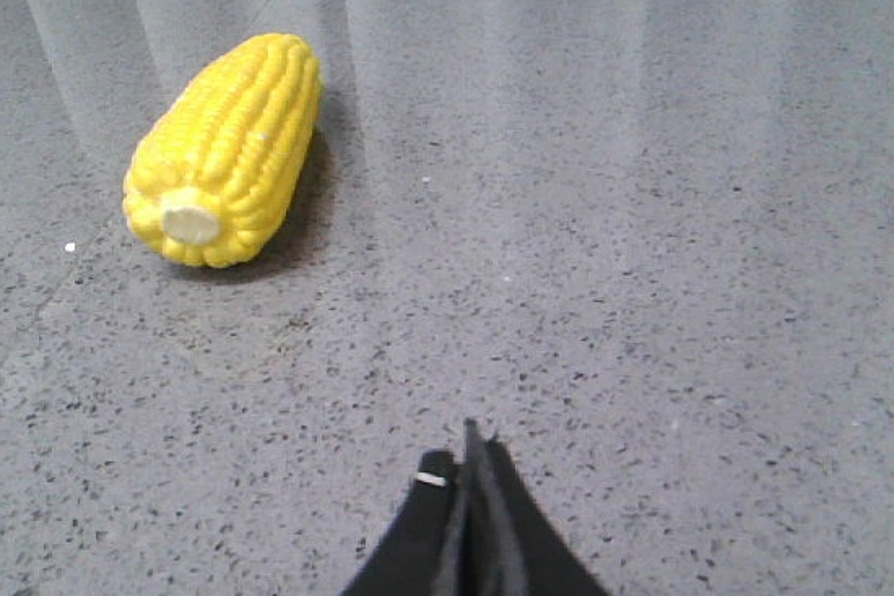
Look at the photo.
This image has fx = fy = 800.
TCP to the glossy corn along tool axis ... 6.0 inches
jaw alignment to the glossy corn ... left by 2.9 inches, up by 1.0 inches
